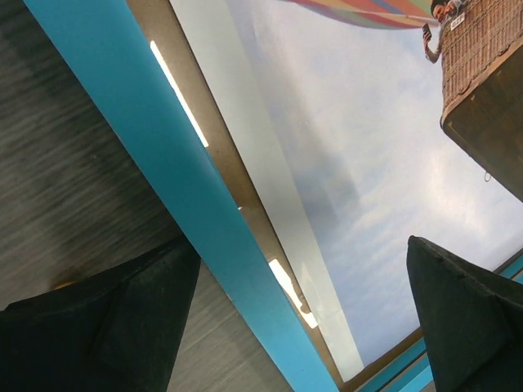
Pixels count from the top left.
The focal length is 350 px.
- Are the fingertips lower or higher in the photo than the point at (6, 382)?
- Higher.
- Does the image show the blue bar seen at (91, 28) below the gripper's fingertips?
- No.
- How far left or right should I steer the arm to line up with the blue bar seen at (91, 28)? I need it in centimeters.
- Left by 5.2 cm.
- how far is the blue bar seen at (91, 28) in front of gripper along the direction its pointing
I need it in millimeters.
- 6 mm.
